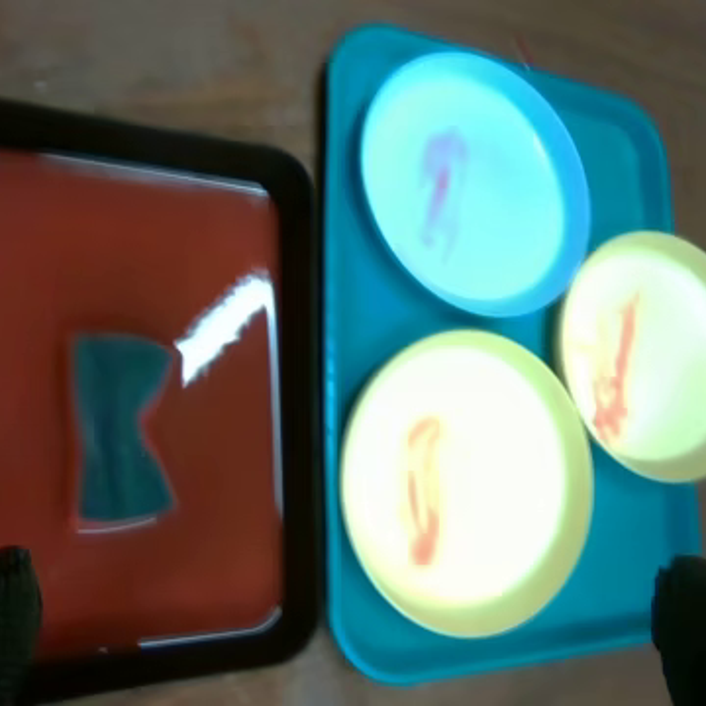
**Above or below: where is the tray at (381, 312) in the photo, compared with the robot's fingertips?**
In the photo, the tray at (381, 312) is above the robot's fingertips.

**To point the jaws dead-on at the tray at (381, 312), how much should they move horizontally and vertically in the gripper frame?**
Shift 2.1cm to the right and 8.3cm down.

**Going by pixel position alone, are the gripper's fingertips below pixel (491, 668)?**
No.

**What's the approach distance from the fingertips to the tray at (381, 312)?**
30.5cm along the approach axis.

